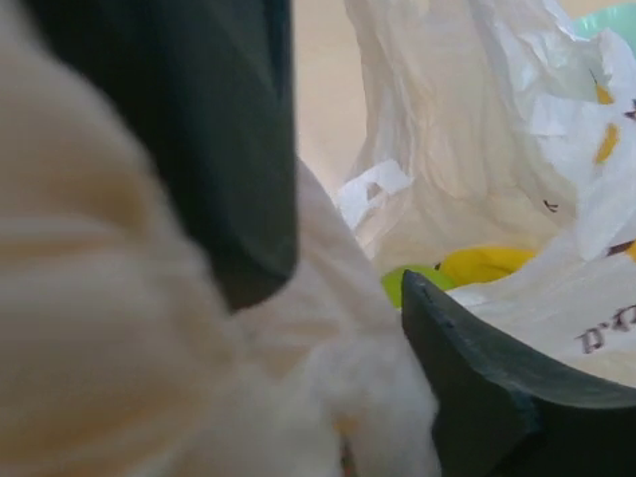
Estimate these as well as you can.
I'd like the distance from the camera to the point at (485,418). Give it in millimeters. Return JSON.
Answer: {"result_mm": 70}
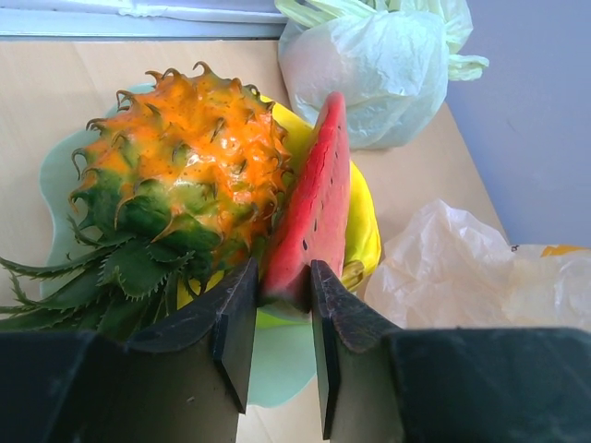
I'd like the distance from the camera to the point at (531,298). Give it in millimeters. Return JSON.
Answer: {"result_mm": 268}
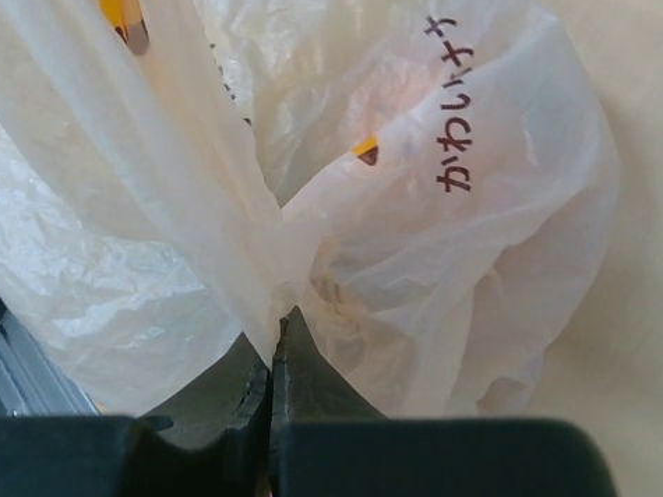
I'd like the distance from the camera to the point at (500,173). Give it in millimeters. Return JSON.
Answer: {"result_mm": 191}
